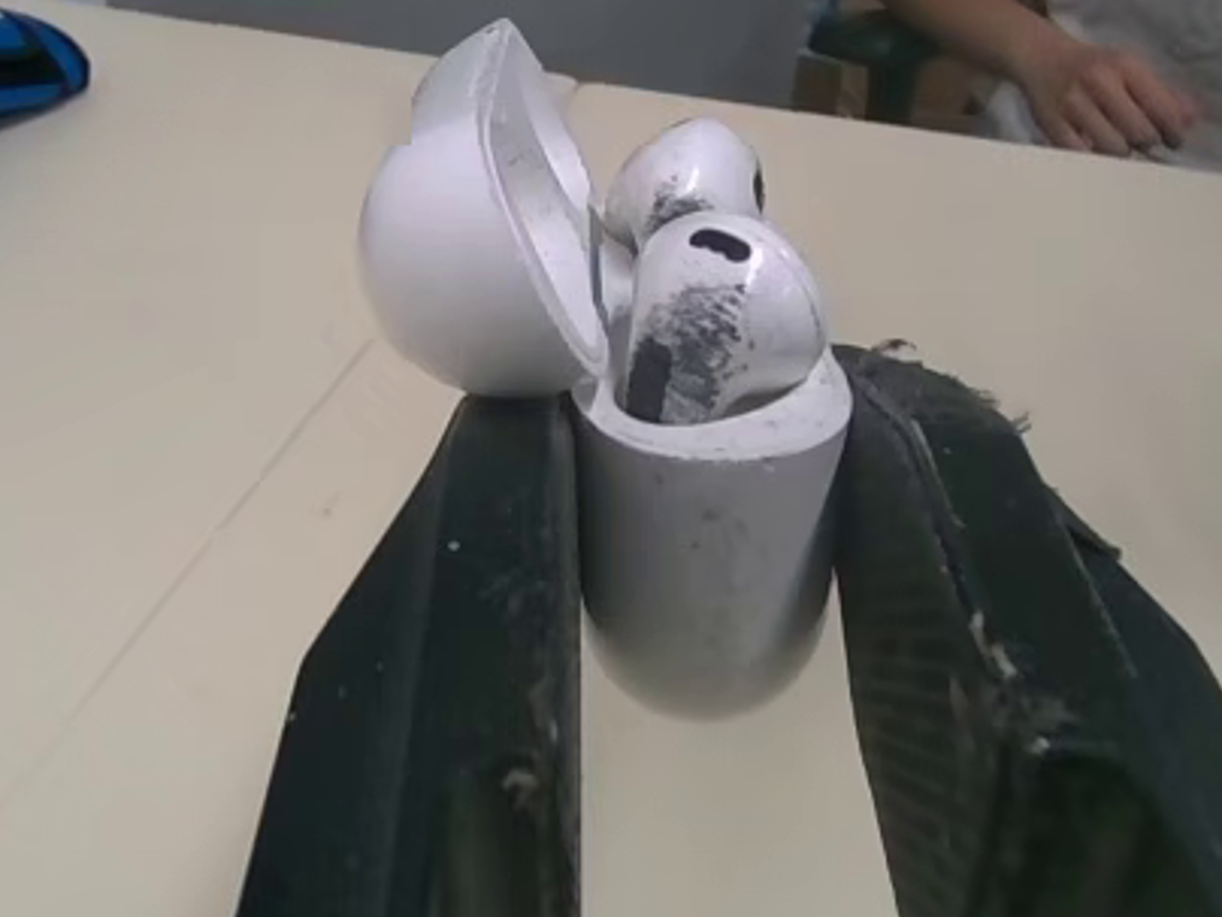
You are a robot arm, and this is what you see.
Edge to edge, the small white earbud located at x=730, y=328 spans 13 millimeters.
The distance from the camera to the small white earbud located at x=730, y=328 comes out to 80 millimeters.
